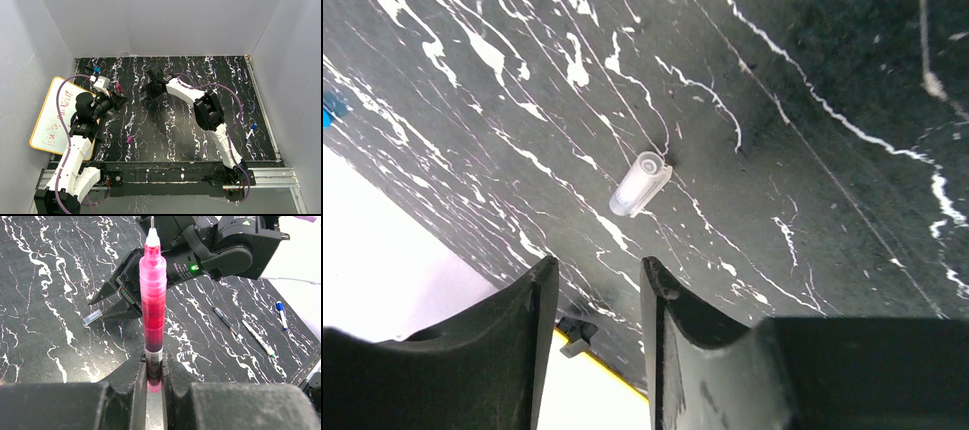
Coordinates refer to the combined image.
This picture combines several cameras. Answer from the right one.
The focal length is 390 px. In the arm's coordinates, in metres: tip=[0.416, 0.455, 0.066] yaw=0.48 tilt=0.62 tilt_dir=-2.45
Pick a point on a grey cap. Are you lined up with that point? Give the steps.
Grey cap: at (638, 184)
Where the gripper would land, going straight down: (646, 201)
Gap right in the image ≈ -0.003 m
Gap up in the image ≈ 0.013 m
Image right, in the arm's axes = (cos(yaw), sin(yaw)) = (cos(0.48), sin(0.48)) = (0.887, 0.462)
Image up, in the arm's axes = (-sin(yaw), cos(yaw)) = (-0.462, 0.887)
Move = gap right * image right + gap up * image up = -0.003 * (0.887, 0.462) + 0.013 * (-0.462, 0.887) = (-0.009, 0.010) m
New position = tip + move = (0.416, 0.455) + (-0.009, 0.010) = (0.407, 0.465) m
Length of the move = sqrt((-0.009)^2 + 0.010^2) = 0.013 m
Lined up (within 0.02 m)? 0.013 < 0.02, so yes
